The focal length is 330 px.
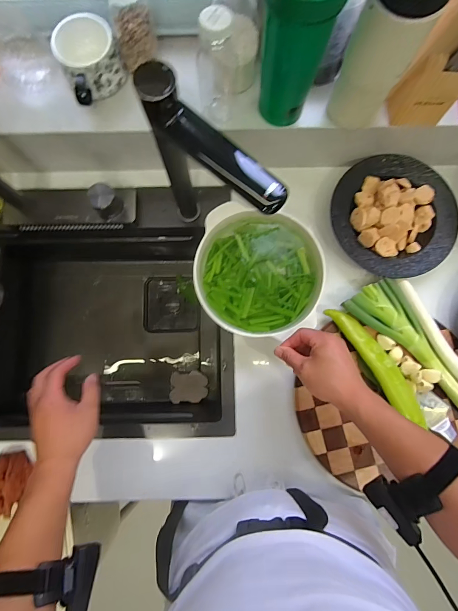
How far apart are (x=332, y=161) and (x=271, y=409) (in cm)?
45.1

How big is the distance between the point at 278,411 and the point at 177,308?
0.369 m

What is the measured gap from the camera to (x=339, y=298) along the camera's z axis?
58.6 centimetres

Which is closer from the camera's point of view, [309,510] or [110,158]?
[309,510]

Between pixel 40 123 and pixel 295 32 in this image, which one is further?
pixel 40 123

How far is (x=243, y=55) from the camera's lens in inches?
18.28

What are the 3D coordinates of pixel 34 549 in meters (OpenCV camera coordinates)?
(-0.205, 0.256, 0.344)

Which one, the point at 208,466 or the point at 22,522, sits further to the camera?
the point at 208,466

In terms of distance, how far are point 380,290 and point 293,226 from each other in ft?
0.607

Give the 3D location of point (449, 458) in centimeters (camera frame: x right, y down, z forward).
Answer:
(23.1, 16.0, 34.2)

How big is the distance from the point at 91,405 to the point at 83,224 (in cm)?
33.6

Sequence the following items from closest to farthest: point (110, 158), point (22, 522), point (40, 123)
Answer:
point (22, 522), point (40, 123), point (110, 158)

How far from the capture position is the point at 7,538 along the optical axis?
1.133 feet

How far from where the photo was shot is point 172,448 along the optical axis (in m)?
0.573

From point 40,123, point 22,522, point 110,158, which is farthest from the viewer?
point 110,158

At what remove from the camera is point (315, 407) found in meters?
0.549

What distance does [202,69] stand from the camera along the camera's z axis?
1.630ft

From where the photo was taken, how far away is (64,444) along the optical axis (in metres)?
0.401

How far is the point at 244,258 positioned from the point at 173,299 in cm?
31.8

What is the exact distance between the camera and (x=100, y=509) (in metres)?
0.751

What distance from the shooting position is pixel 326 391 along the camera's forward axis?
0.406m

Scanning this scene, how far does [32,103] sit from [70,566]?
640 mm

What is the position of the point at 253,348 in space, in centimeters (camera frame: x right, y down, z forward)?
(4.3, 7.7, 58.3)
